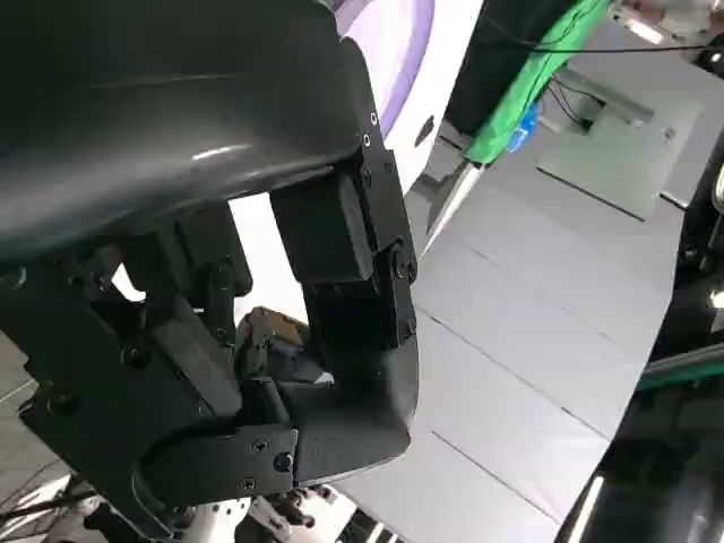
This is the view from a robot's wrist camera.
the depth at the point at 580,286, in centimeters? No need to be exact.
approximately 201 cm
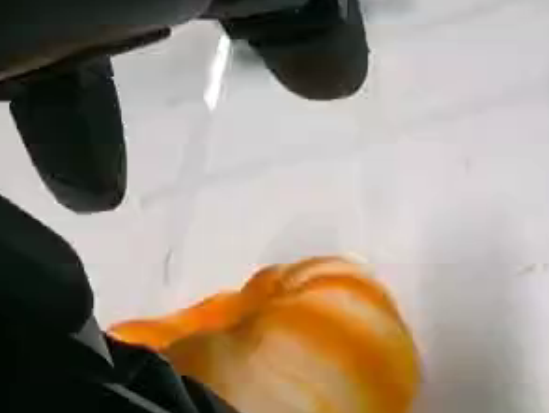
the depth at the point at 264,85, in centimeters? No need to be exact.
approximately 40 cm
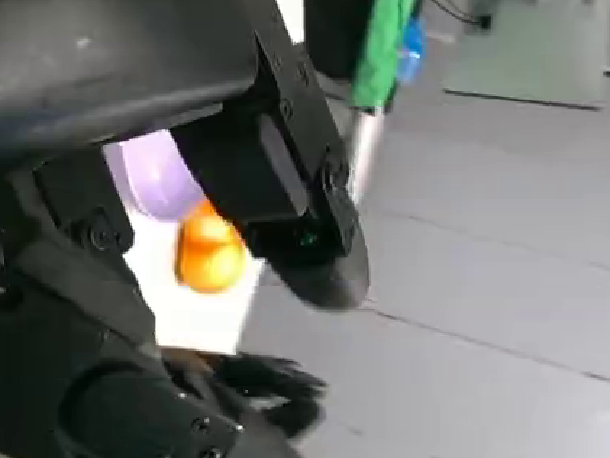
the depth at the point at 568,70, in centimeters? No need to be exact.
approximately 135 cm
